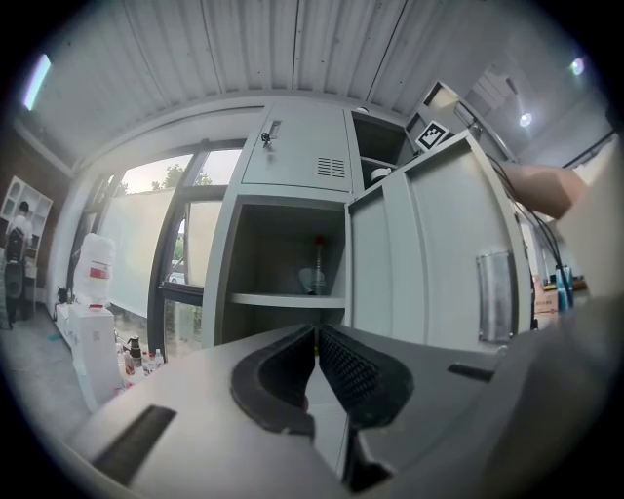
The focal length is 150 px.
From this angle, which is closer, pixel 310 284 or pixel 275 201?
pixel 275 201

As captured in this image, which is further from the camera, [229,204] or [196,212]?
[196,212]

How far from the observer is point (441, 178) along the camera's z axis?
150mm

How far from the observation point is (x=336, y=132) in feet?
1.235

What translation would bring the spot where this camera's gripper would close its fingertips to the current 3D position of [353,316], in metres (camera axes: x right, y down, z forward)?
(0.067, 0.068, 0.146)

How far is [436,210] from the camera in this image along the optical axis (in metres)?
0.158

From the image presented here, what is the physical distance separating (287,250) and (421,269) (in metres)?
0.565

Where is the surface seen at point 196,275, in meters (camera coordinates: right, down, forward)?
(-0.943, 0.193, 0.999)

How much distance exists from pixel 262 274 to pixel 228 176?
1104mm

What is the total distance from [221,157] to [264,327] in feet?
5.323

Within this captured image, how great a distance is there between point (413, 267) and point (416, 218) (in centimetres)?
6.7

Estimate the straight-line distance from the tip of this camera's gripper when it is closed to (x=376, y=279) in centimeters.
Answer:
15.4

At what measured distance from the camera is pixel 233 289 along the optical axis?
1.002 ft

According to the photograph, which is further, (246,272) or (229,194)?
(246,272)

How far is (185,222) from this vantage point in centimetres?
105.3

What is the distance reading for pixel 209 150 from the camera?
1210mm

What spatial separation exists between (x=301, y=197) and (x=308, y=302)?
22.8cm

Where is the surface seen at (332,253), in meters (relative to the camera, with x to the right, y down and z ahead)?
(0.066, 0.008, 0.490)

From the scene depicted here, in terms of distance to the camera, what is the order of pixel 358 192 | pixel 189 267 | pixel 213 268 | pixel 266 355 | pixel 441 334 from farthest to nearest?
pixel 189 267 > pixel 358 192 > pixel 213 268 > pixel 441 334 > pixel 266 355

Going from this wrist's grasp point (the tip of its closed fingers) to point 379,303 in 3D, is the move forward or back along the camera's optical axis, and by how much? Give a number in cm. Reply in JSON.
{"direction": "forward", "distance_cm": 10.5}

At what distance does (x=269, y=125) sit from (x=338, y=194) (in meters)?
0.323

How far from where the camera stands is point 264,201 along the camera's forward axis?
1.016ft

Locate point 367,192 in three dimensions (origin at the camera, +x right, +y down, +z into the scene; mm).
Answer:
(101, -111, 257)

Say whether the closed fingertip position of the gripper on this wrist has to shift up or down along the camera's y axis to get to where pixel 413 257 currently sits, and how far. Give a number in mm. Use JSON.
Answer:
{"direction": "up", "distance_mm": 45}

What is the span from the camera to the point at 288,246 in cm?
66.7

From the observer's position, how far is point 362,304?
248mm

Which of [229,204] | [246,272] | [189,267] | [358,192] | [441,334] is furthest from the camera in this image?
[189,267]
